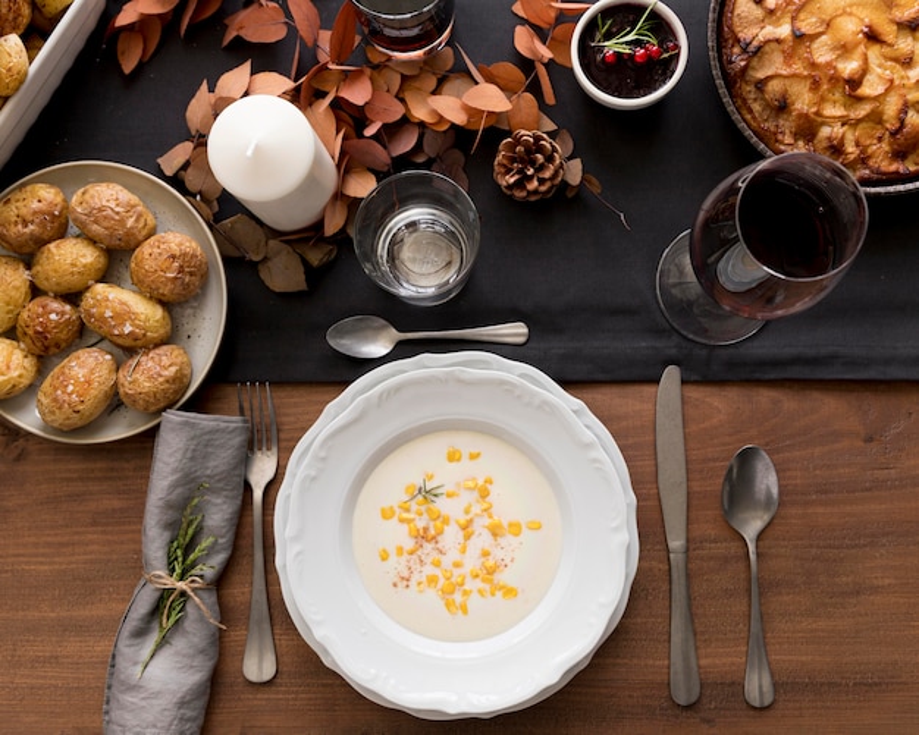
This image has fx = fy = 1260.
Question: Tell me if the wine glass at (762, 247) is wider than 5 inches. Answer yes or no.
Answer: no

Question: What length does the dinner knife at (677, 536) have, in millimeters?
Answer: 228 millimeters

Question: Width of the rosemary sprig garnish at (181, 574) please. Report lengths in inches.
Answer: 1.6 inches

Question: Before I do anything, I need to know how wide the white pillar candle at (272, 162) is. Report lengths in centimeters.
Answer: 6.6 centimeters

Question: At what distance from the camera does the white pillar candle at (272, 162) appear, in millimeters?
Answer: 800 millimeters

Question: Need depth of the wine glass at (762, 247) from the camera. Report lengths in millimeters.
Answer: 783 millimeters

